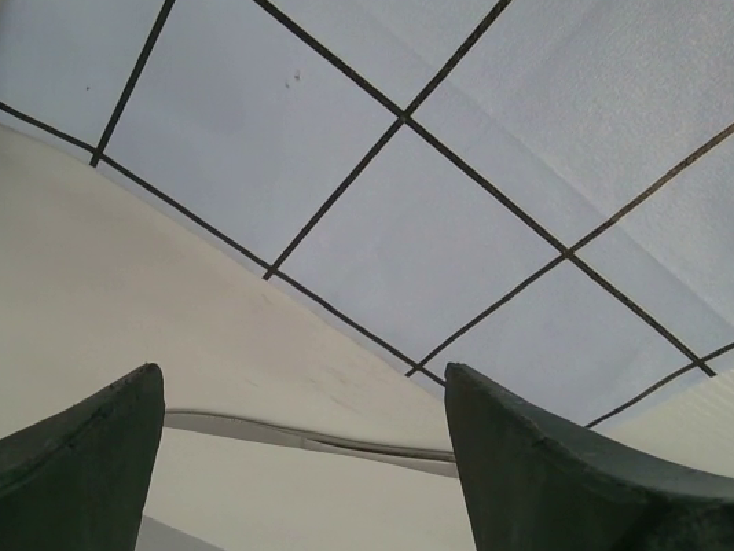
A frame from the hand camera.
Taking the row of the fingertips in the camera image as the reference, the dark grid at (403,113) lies above it.
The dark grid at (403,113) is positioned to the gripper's right.
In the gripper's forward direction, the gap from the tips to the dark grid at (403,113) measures 8.7 cm.
